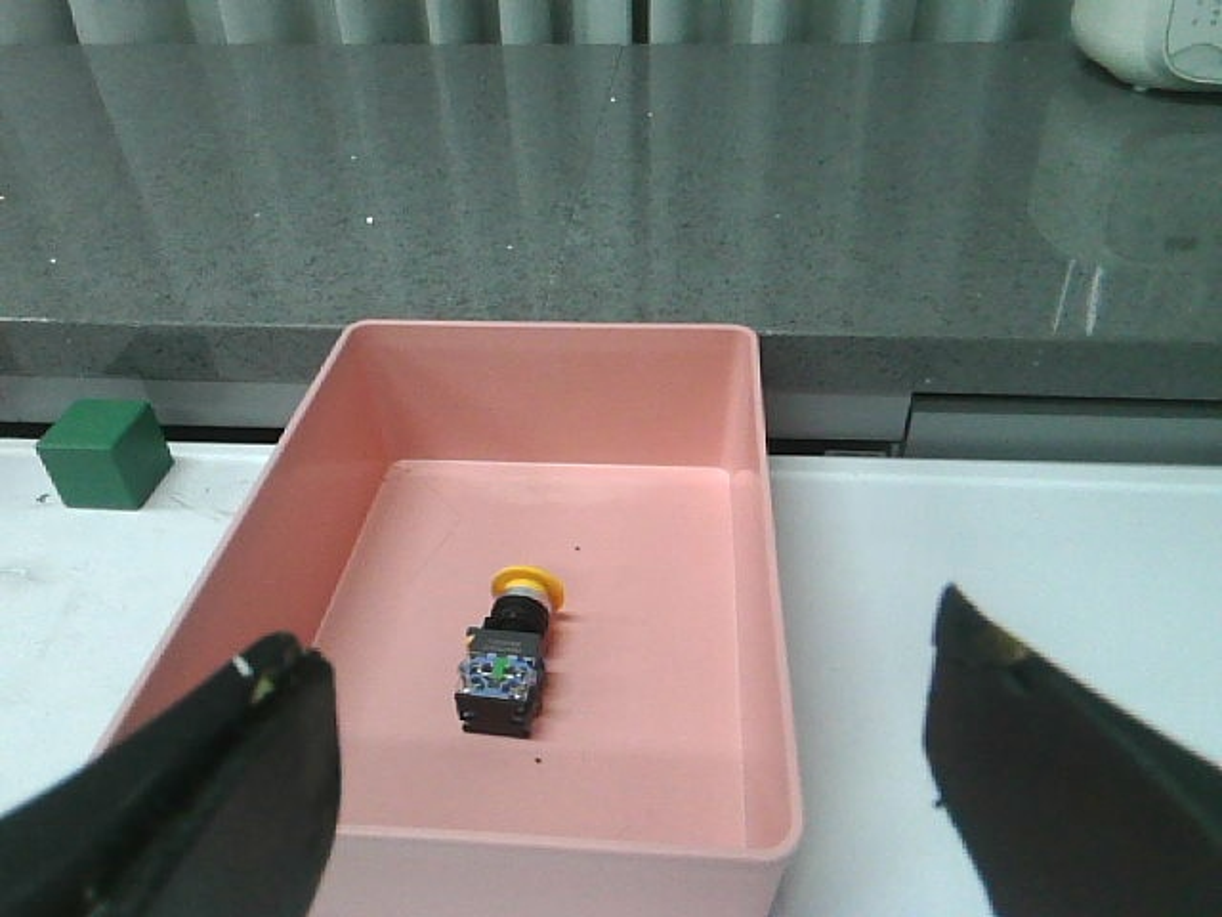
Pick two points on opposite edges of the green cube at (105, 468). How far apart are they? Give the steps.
Physical span ≈ 6.5 cm
Endpoints: (105, 400), (105, 507)
Span in the image = 507 − 400 = 107 px
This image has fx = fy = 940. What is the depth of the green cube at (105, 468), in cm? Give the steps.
Distance from the camera = focal length × physical span ÷ span in the image = 940 × 6.5 ÷ 107 = 57.1 cm
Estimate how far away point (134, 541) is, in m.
0.557
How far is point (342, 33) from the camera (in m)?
1.085
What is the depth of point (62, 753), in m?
0.442
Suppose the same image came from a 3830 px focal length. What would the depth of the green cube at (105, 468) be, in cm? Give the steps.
Distance from the camera = focal length × physical span ÷ span in the image = 3830 × 6.5 ÷ 107 = 232.7 cm
